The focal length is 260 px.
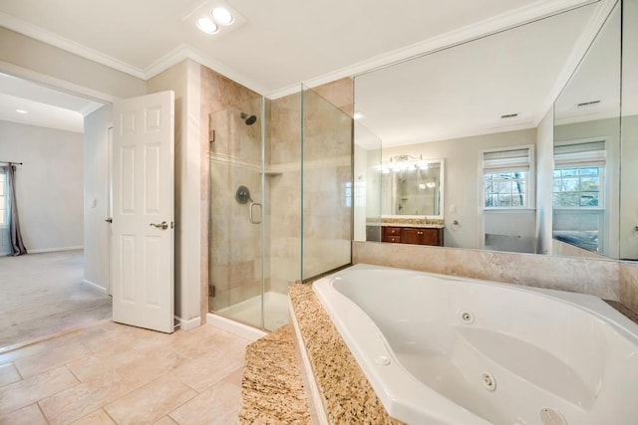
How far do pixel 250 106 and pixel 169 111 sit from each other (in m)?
0.74

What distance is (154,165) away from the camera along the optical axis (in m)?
2.21

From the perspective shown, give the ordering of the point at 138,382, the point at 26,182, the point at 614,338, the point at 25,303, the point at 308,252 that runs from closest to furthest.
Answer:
the point at 614,338 < the point at 138,382 < the point at 308,252 < the point at 25,303 < the point at 26,182

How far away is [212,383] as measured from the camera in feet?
5.02

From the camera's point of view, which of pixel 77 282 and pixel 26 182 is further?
pixel 26 182

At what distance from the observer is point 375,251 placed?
87.9 inches

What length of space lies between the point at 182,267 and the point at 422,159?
2.20m

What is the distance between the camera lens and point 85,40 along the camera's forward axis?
2.06m

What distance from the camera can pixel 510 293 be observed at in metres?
1.44

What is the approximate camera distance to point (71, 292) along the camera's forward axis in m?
3.13

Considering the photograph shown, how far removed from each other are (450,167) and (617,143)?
0.84 metres

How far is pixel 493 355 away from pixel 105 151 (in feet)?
13.7

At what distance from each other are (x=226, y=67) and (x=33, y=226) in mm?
6194

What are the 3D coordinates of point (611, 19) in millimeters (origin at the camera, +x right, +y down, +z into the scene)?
(1638, -1082, 1454)

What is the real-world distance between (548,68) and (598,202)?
0.89 m

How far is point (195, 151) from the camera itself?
230 centimetres

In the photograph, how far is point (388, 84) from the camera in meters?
2.21

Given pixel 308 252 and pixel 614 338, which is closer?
pixel 614 338

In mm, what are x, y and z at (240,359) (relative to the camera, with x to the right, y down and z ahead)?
(-540, 1018, 1793)

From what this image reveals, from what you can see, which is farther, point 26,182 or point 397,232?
point 26,182

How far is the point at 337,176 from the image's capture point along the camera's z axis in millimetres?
2379

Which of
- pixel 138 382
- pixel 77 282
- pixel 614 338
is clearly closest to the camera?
pixel 614 338

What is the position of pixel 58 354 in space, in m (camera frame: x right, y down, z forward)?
(-1.80, 0.98, 1.79)
